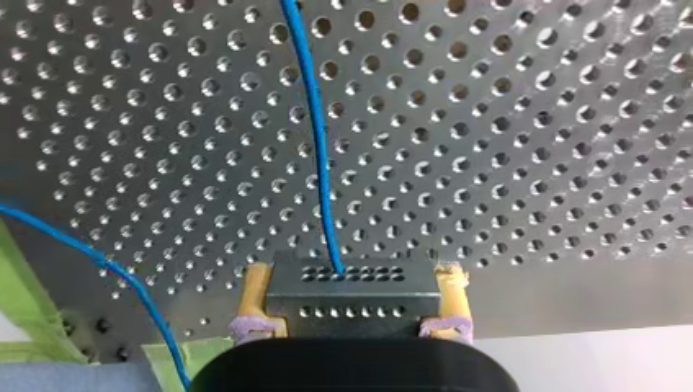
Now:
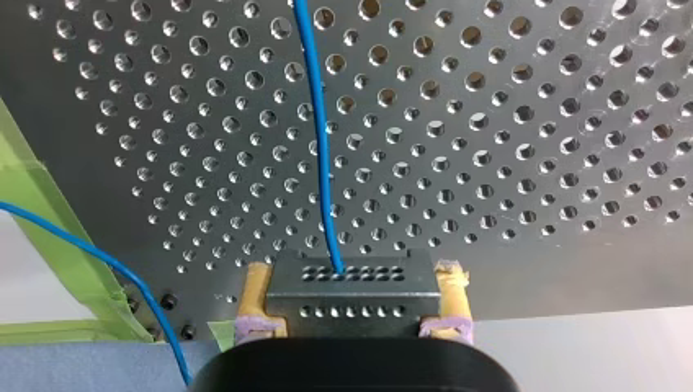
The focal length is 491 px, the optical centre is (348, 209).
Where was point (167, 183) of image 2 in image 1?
[104, 216]
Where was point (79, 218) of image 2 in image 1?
[16, 245]
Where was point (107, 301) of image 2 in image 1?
[42, 324]
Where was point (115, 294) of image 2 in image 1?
[50, 318]
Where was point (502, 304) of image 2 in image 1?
hidden
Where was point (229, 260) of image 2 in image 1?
[163, 287]
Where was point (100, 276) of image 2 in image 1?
[36, 301]
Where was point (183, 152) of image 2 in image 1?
[120, 188]
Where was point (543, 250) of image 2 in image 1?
hidden
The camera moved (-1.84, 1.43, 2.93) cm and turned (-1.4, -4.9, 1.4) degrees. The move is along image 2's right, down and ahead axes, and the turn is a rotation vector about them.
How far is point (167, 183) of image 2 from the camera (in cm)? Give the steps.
Same point in image 1: (104, 216)
Lens distortion: small
Without the rotation = (104, 216) rotated by (1.4, 4.9, -1.4) degrees = (154, 209)
Disparity in y = 209 - 183 = 26 px
Pixels from centre = 209 - 209 = 0 px
Depth = (focal length * move down - pixels from centre * move ahead) / disparity = (491 * 1.43 - 0 * 2.93) / 26 = (702.13 - 0) / 26 = 702.13 / 26 = 27.0 cm
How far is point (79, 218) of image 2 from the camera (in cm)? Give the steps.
Same point in image 1: (16, 245)
Lens distortion: small
Without the rotation = (16, 245) rotated by (1.4, 4.9, -1.4) degrees = (75, 239)
Disparity in y = 239 - 218 = 21 px
Pixels from centre = 239 - 209 = 30 px
Depth = (focal length * move down - pixels from centre * move ahead) / disparity = (491 * 1.43 - 30 * 2.93) / 21 = (702.13 - 87.9) / 21 = 614.23 / 21 = 29.2 cm
